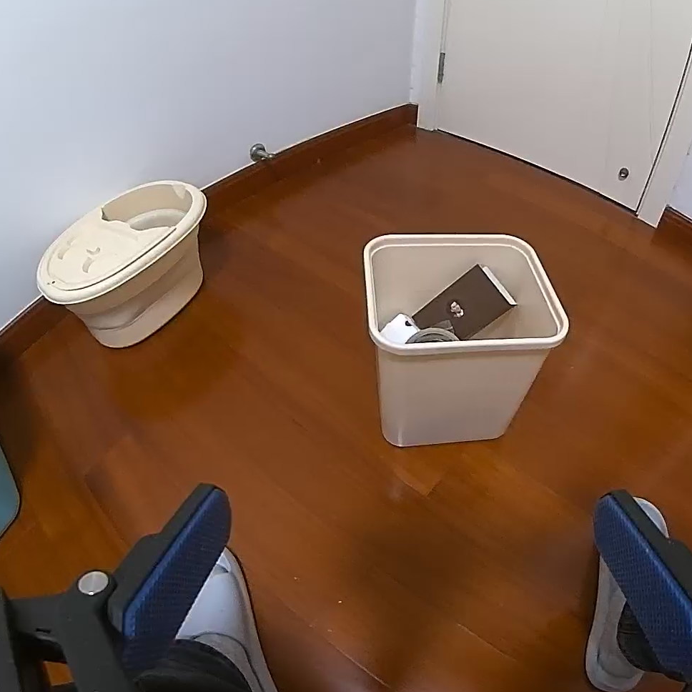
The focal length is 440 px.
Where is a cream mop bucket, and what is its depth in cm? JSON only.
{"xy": [122, 274], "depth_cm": 60.4}
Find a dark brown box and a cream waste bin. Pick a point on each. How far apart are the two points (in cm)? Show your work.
Dark brown box: pixel (467, 309), depth ≈ 63.4 cm
Cream waste bin: pixel (451, 396), depth ≈ 55.4 cm
Offset in the image plane ≈ 12.5 cm
Depth offset = 63.4 - 55.4 = 8.0 cm
Distance = √(offset in the image plane² + depth offset²) = √(12.5² + 8.0²) = 14.8 cm
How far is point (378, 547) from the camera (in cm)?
56.2
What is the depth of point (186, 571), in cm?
8.3
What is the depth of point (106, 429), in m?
0.635
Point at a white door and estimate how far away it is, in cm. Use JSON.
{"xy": [565, 38], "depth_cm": 94.3}
